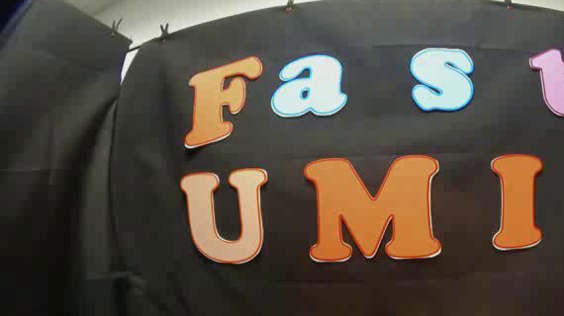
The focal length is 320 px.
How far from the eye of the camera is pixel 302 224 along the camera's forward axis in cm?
89.7

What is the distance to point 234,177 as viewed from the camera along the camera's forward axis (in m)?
1.001

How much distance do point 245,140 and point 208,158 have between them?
146 millimetres

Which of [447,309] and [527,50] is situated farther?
[527,50]

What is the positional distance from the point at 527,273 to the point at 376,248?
0.470 meters

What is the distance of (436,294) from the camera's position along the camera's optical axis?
747 mm

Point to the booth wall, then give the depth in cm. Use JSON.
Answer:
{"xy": [392, 289], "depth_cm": 78.9}

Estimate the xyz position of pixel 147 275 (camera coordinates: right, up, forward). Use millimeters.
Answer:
(-511, -410, 1007)

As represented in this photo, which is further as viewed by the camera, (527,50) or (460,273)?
(527,50)

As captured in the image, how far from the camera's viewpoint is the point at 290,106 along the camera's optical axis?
1012mm

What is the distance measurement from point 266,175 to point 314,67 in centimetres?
41.8

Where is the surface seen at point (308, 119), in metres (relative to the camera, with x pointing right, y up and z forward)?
(0.074, 0.130, 0.976)

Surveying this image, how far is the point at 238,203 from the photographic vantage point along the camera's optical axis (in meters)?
0.978

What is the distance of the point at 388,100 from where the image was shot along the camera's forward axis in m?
0.922

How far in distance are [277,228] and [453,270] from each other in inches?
20.61

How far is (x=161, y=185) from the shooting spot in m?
1.102

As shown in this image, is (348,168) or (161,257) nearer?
(348,168)

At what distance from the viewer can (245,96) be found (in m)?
1.077
